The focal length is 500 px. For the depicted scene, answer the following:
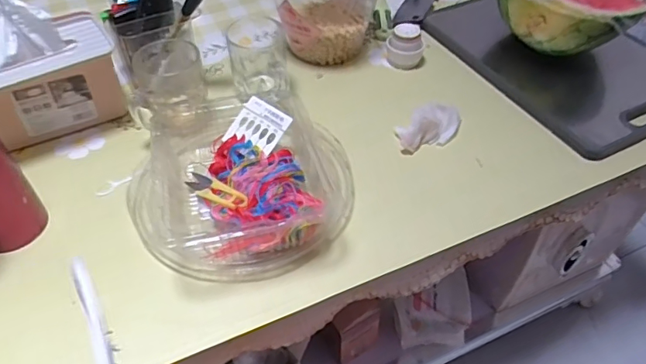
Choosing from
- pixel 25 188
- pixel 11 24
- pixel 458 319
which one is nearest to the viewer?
pixel 25 188

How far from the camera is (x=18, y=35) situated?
557 millimetres

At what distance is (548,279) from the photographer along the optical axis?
792 mm

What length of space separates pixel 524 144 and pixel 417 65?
0.676 ft

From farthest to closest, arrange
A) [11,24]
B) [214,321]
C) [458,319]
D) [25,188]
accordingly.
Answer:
[458,319]
[11,24]
[25,188]
[214,321]

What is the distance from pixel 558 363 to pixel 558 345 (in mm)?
32

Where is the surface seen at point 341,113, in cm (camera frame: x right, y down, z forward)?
(2.3, -8.8, 64.8)

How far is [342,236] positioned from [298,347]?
222 mm

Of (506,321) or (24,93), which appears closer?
(24,93)

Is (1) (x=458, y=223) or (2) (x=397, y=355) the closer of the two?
(1) (x=458, y=223)

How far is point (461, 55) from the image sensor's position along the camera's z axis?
736 millimetres

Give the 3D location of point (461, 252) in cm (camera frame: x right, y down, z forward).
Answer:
(14.8, 7.5, 54.0)

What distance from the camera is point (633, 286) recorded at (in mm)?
1059

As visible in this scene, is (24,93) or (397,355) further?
(397,355)

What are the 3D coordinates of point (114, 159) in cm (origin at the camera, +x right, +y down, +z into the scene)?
(-24.8, -2.7, 60.0)

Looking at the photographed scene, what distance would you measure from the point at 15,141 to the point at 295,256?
36.8 centimetres

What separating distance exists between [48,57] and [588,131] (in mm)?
662

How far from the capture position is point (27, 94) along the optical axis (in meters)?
0.569

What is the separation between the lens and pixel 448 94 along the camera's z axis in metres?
0.660

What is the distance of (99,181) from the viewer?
577 millimetres

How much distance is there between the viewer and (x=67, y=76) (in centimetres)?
57.9

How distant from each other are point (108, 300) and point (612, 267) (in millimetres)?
846

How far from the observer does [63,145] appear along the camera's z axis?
24.14 inches
